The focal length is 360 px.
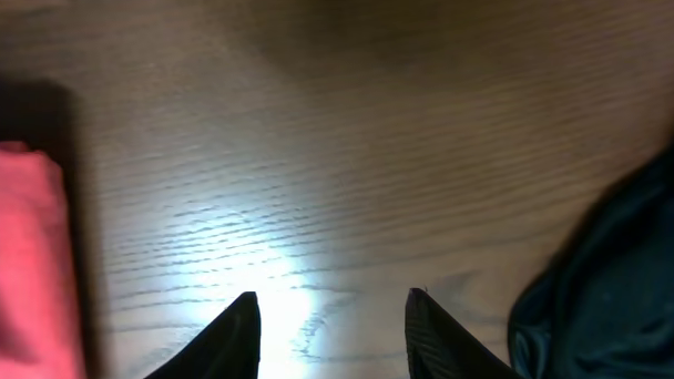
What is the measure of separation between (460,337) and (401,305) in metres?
0.17

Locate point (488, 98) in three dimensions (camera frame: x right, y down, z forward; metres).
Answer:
(0.084, -0.051, 0.200)

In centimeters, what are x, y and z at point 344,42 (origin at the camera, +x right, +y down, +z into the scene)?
(0.4, -7.5, 18.2)

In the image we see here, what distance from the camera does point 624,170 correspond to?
22.3 centimetres

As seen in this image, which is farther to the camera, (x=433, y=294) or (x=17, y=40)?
(x=433, y=294)

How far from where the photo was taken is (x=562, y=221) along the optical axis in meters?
0.23

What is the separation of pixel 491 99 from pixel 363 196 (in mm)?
90

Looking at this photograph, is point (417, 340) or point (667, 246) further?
point (667, 246)

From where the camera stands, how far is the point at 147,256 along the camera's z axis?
19.9 centimetres

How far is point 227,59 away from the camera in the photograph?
0.582ft

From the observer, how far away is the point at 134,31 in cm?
16.9

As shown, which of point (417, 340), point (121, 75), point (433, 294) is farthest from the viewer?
point (433, 294)

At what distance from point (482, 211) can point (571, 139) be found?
2.62 inches

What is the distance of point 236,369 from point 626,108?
25.1 centimetres

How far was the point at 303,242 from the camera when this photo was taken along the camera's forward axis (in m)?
0.21

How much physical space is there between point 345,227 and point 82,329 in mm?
165

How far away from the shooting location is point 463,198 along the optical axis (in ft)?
0.70

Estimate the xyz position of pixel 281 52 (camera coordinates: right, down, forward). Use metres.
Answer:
(-0.028, -0.069, 0.180)

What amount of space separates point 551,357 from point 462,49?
200 mm

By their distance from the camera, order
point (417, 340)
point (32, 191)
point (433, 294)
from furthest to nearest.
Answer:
point (433, 294), point (32, 191), point (417, 340)

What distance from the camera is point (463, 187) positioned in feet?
0.70

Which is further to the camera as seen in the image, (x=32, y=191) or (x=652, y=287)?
(x=652, y=287)

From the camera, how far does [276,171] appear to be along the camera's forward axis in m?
0.20
